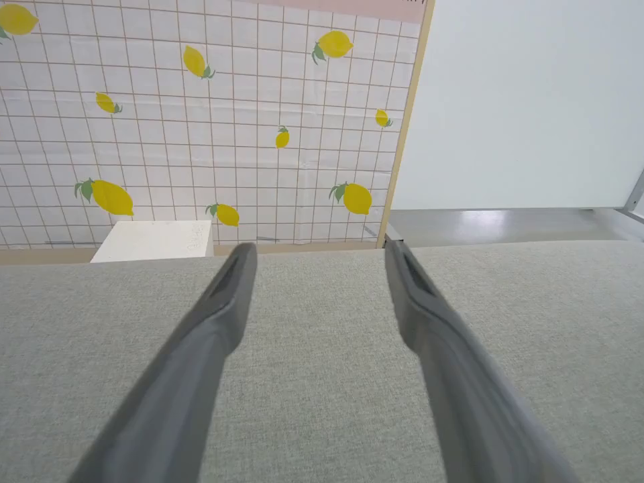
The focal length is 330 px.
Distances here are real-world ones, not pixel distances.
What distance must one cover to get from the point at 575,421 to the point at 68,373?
31.8cm

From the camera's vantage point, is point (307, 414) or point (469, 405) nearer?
point (469, 405)

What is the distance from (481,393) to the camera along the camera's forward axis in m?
0.07

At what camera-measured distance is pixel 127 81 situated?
628 mm

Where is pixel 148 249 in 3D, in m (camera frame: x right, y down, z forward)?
(-0.380, 0.016, 0.705)

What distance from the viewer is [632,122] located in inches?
46.24

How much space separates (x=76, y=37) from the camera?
22.40 inches

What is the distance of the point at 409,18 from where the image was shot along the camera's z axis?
2.241ft

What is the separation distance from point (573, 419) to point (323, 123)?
69.0cm

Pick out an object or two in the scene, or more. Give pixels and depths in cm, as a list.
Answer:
- wall [149, 121]: 67.5 cm
- white panel [551, 100]: 105.4 cm

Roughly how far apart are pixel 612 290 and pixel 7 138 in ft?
3.39

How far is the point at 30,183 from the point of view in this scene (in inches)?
27.12

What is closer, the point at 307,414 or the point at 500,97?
the point at 307,414

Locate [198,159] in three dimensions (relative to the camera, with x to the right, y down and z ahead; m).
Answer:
(-0.286, -0.190, 0.741)

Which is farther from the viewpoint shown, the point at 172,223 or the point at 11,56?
the point at 172,223

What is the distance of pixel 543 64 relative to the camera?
0.98m

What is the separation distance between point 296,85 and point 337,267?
0.53m

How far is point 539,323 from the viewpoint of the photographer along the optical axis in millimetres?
284
